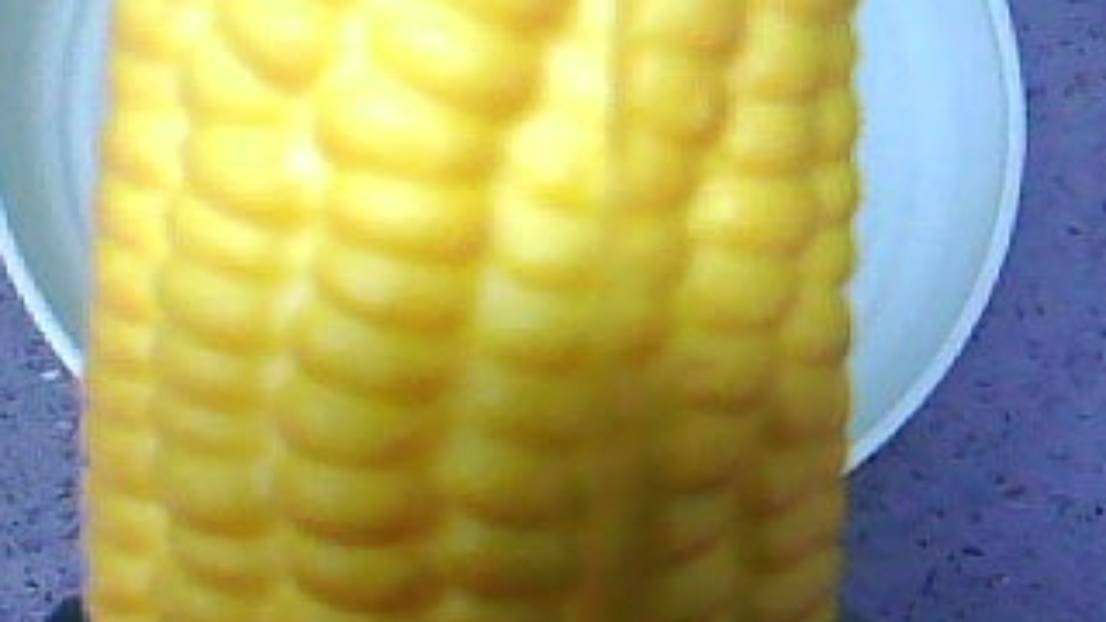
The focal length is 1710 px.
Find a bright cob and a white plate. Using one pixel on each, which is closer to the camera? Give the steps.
Bright cob: at (471, 330), depth ≈ 8.3 cm
White plate: at (938, 60), depth ≈ 33.8 cm
Comparison: 8.3 < 33.8
Closer to the camera: bright cob
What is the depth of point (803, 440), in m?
0.093
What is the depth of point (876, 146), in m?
0.340
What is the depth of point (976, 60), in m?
0.333
